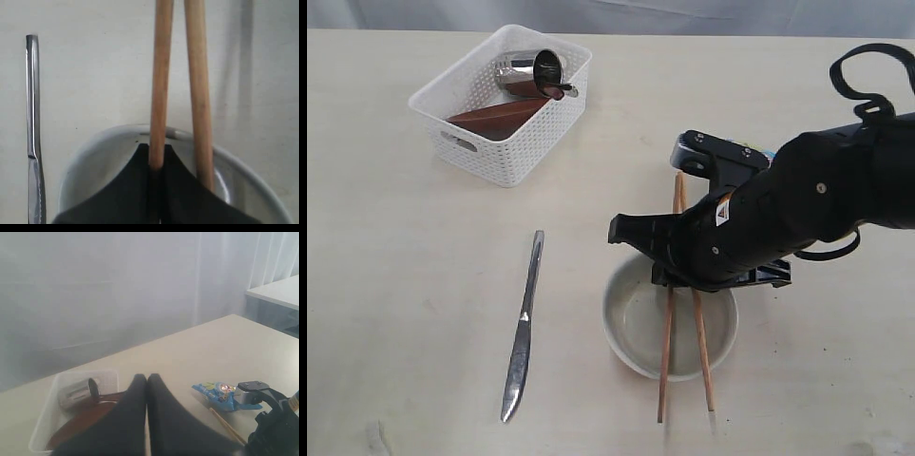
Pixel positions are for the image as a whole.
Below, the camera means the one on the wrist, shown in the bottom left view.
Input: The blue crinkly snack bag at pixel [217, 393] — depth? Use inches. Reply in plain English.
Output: About 21.9 inches from the camera.
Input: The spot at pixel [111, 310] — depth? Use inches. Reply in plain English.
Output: About 40.7 inches from the camera.
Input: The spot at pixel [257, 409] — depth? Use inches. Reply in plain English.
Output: About 21.5 inches from the camera.
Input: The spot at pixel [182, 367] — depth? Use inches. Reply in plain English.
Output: About 29.3 inches from the camera.
